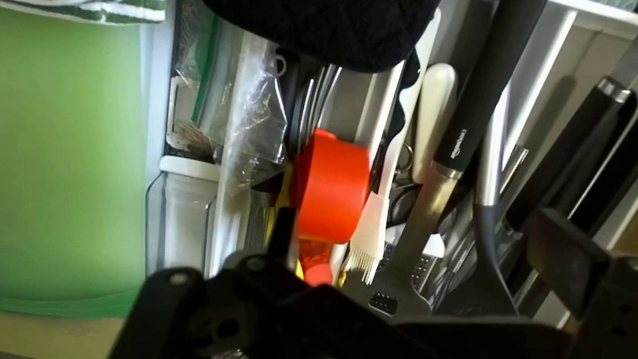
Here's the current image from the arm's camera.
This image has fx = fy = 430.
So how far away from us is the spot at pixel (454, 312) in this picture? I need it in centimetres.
41.8 centimetres
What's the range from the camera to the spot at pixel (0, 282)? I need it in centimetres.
43.5 centimetres
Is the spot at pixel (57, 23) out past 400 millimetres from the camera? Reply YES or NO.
NO
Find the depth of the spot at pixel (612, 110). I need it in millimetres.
291 millimetres
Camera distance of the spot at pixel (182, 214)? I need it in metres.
0.418 metres
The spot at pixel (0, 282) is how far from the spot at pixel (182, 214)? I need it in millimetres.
195 millimetres
